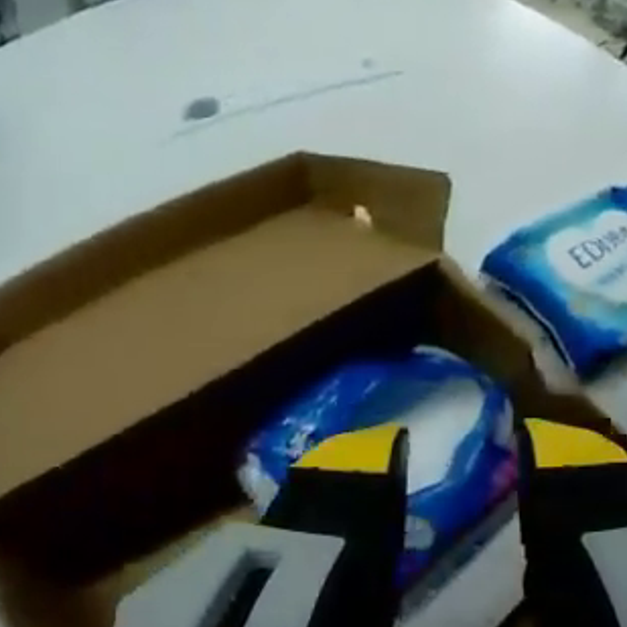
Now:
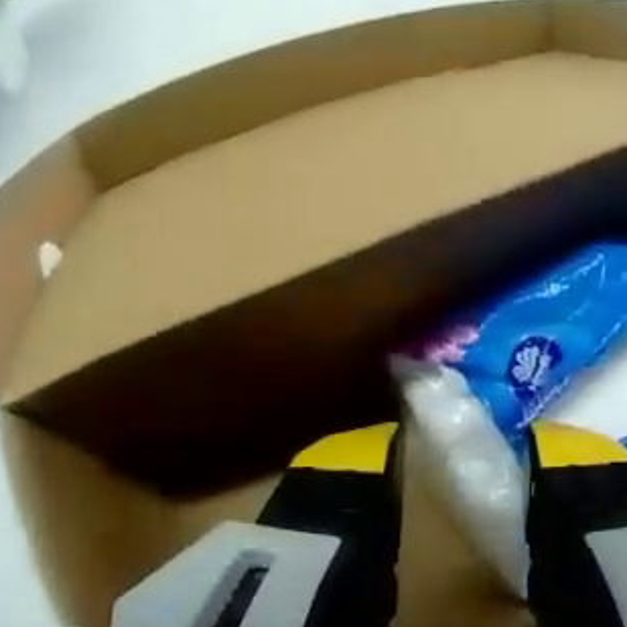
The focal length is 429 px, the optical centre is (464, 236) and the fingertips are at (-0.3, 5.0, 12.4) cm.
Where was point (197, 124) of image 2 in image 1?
[45, 305]
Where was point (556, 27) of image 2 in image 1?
[309, 181]
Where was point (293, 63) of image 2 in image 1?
[101, 253]
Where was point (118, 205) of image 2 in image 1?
[3, 372]
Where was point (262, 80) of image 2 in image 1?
[85, 265]
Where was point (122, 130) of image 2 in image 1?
out of view
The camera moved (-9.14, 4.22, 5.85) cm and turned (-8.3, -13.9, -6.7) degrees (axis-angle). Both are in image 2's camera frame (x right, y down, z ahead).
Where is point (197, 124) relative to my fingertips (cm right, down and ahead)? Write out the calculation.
Same point in image 1: (45, 305)
Lens distortion: too large to triangulate
Depth ≈ 18.2 cm
Right of the camera ≈ -13.6 cm
Down from the camera ≈ -5.6 cm
Offset = (right, down, depth) - fingertips = (-13.6, -5.6, 18.2) - (-0.3, 5.0, 12.4) = (-13.3, -10.6, 5.8) cm
Is that point where the fingertips would close? no
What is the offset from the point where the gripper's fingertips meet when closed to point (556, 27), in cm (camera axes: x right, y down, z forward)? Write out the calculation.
Same point in image 1: (309, 181)
Lens distortion: too large to triangulate
Depth ≈ 25.3 cm
Right of the camera ≈ 6.0 cm
Down from the camera ≈ -13.7 cm
Offset = (right, down, depth) - fingertips = (6.0, -13.7, 25.3) - (-0.3, 5.0, 12.4) = (6.3, -18.7, 12.9) cm
Is that point where the fingertips would close? no
